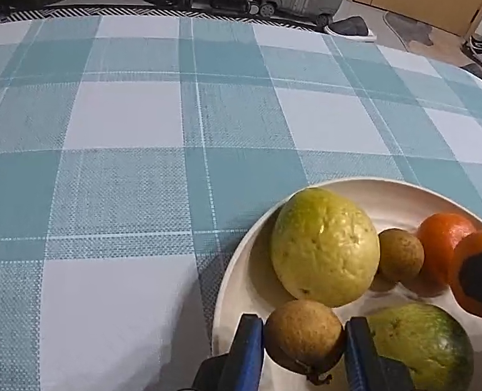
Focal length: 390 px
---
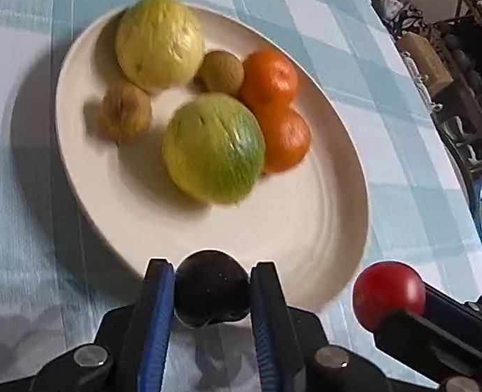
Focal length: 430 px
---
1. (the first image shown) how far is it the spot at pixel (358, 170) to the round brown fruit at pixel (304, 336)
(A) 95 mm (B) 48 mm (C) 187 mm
(C)
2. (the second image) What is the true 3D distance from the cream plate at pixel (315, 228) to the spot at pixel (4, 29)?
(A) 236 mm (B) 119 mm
(A)
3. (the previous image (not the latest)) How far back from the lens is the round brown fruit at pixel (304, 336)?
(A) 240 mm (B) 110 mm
(B)
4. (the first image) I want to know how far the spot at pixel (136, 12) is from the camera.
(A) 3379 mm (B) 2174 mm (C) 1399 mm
(C)
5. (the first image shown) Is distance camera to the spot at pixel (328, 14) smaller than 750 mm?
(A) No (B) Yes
(A)
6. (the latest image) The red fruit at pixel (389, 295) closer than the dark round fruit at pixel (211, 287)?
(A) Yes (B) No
(B)
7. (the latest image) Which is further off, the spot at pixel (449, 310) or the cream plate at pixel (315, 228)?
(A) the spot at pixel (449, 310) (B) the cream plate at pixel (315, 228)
(B)
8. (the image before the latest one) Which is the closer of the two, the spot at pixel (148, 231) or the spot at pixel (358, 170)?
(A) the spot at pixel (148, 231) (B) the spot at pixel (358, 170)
(A)
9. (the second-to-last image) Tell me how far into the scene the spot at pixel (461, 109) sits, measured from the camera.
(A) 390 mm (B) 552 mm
(A)
